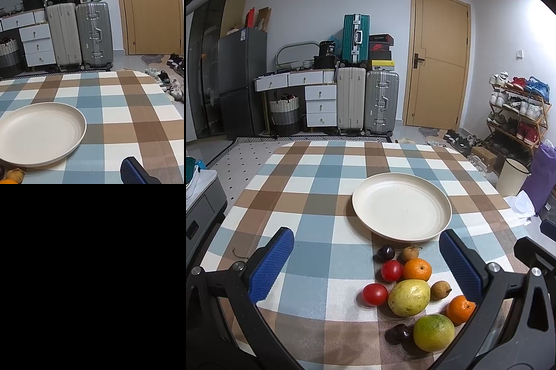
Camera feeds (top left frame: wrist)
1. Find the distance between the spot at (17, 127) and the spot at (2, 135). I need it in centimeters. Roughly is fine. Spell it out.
four centimetres
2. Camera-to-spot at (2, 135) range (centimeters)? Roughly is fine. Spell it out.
thirty-seven centimetres
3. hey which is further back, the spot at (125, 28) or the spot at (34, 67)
the spot at (125, 28)
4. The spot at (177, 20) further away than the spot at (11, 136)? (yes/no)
yes
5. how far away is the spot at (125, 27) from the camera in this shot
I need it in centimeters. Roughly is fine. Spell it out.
two hundred ninety centimetres
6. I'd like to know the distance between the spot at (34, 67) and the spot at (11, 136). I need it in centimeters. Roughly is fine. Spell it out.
two hundred nineteen centimetres
